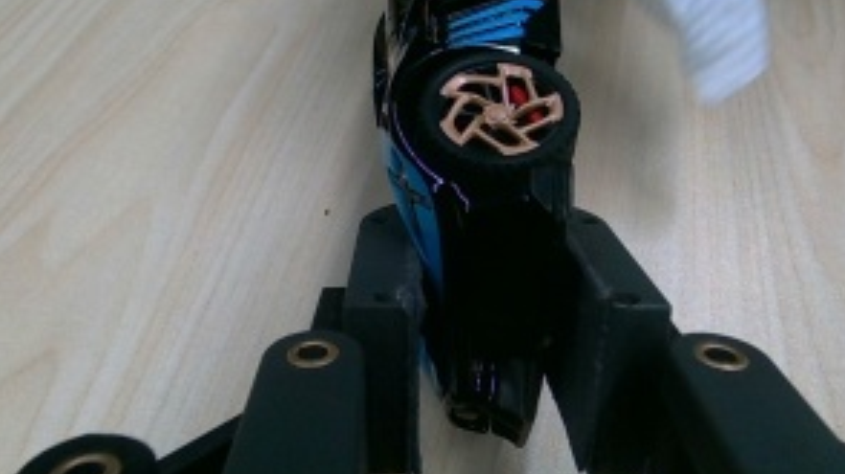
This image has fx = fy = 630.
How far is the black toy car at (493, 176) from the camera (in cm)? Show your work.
Real size ≈ 2.2 cm
Endpoints: (389, 176), (570, 176)
Size in the image = 570 − 389 = 181 px
Distance = focal length × real size ÷ size in the image = 630 × 2.2 ÷ 181 = 7.7 cm
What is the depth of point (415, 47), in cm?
8.1
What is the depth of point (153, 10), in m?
0.201
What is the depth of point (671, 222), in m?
0.150
